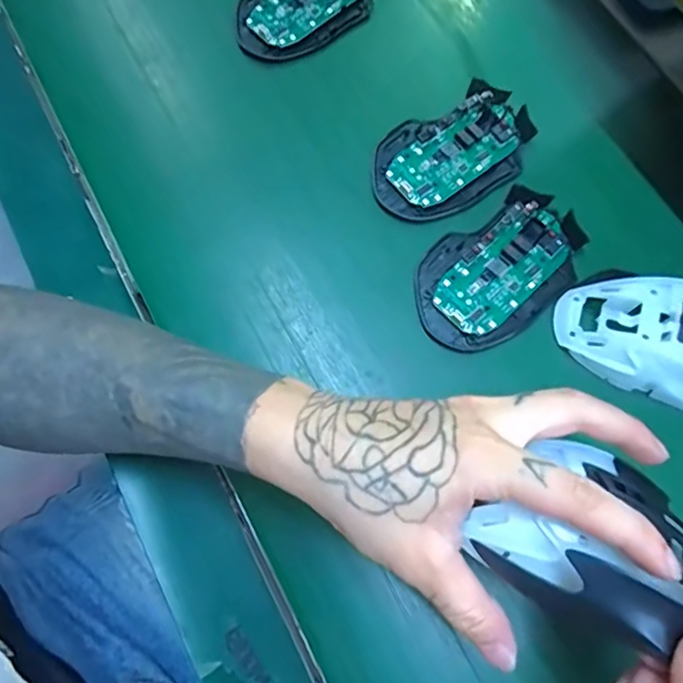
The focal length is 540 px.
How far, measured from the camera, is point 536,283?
33.2cm

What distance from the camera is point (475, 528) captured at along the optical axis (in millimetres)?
222

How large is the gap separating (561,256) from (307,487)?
0.732 ft

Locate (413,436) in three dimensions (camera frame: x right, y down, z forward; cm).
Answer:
(2.9, 3.8, 21.5)

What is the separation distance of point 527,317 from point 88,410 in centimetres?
24.9

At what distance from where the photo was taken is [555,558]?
20.8 centimetres

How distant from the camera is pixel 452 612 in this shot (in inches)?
8.41

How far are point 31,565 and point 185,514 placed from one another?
0.20 meters

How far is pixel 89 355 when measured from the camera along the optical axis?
0.817 ft

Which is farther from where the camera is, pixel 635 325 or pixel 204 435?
pixel 635 325

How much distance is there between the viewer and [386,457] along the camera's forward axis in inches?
8.35

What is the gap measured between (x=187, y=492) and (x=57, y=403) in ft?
0.30

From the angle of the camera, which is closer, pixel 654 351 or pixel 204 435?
pixel 204 435

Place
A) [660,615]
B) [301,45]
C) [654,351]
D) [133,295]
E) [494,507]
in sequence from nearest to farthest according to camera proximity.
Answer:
[660,615]
[494,507]
[654,351]
[133,295]
[301,45]

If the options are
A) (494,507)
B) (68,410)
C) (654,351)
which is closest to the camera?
(494,507)

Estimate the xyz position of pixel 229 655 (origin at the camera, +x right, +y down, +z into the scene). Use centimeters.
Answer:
(-5.8, 16.2, 27.7)

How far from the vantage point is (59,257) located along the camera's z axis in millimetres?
351

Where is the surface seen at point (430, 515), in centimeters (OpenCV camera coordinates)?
(3.4, 6.7, 20.8)

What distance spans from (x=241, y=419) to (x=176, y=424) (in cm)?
3.1

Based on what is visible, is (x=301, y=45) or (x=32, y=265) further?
(x=301, y=45)

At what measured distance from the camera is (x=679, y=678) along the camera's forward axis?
0.599 ft

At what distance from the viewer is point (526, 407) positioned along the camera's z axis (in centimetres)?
22.8

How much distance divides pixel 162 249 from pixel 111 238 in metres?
0.26
